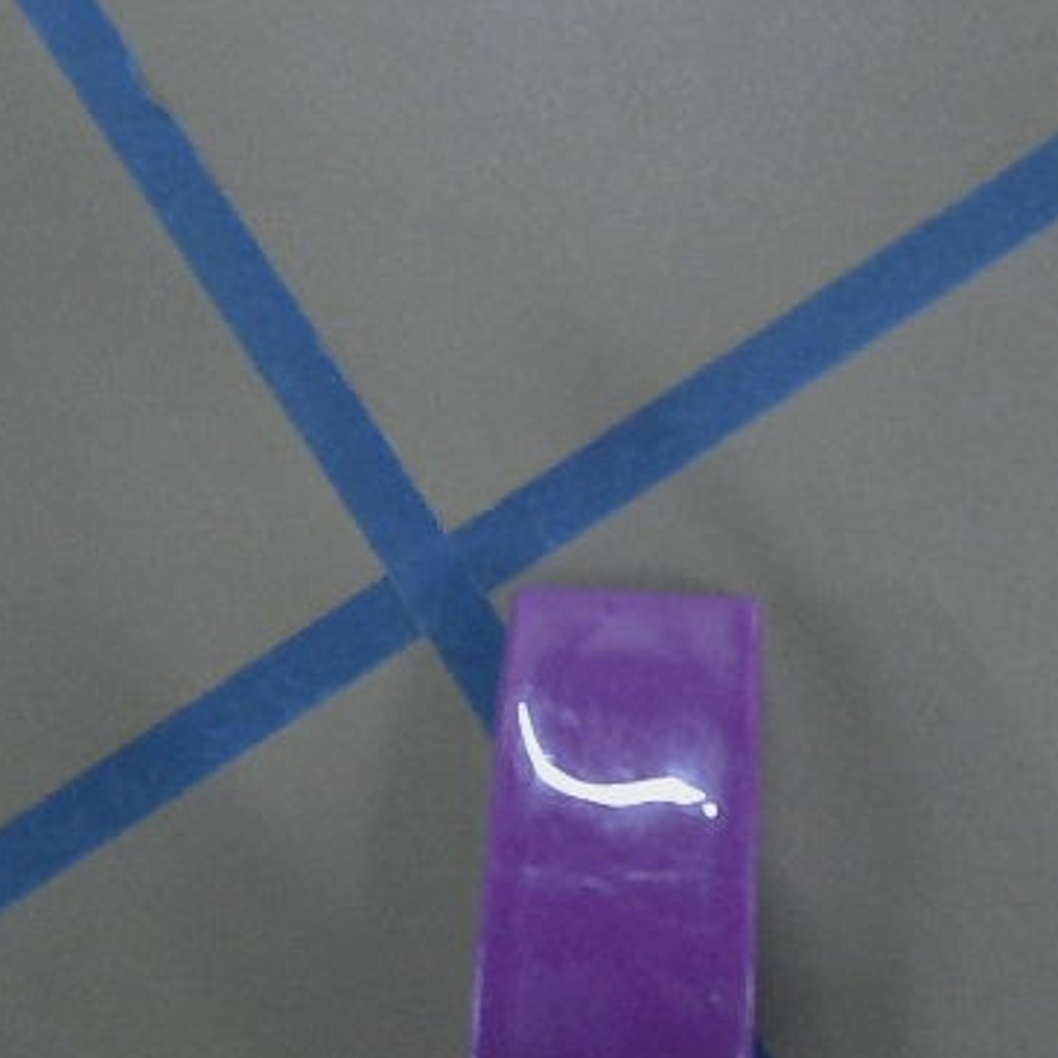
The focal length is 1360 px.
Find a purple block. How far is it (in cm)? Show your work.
Pixel: (619, 939)
Opposite edges: (487, 885), (752, 896)
Span in the image = sqrt((752 - 487)^2 + (896 - 885)^2) = 265 px
Physical span: about 2.9 cm
Distance = focal length * physical span / span in the image = 1360 * 2.9 / 265 = 14.9 cm
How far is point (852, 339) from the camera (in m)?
0.19
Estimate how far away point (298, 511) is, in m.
0.19
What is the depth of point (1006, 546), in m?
0.18
